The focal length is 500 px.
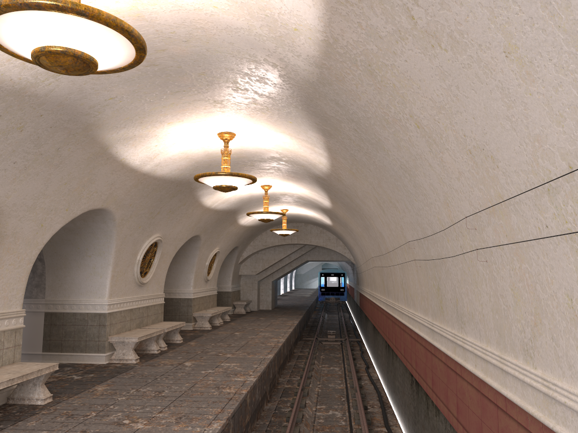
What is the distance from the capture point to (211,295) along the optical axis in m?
18.2

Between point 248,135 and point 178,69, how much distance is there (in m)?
2.69

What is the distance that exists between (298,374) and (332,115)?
10.2 metres

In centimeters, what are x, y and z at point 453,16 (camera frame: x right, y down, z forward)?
(75, -91, 227)

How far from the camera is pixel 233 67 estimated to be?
17.5 feet

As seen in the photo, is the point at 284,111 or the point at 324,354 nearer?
the point at 284,111

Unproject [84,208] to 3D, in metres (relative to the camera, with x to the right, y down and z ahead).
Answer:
(-3.27, -0.12, 8.00)

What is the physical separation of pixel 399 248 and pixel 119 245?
18.3ft

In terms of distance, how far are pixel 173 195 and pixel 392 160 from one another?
669 centimetres

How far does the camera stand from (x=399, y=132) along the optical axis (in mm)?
4124

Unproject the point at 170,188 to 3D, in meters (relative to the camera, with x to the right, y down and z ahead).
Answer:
(-2.41, -0.57, 10.16)

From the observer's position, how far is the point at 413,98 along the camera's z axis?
3372mm

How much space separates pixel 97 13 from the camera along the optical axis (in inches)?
114

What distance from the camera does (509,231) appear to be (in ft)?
9.49

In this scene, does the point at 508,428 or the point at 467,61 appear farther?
the point at 508,428

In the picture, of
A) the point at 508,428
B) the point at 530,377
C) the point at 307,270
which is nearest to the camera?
the point at 530,377

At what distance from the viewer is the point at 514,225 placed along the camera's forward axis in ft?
9.16

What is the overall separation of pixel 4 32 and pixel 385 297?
31.0 feet

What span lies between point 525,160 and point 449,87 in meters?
0.65

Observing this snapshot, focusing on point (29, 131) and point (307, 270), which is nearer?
point (29, 131)

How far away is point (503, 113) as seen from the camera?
7.80 feet

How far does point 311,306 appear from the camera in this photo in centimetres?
2952

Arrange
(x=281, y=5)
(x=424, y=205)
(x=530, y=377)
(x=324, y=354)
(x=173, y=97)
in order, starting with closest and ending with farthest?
(x=530, y=377) → (x=281, y=5) → (x=424, y=205) → (x=173, y=97) → (x=324, y=354)
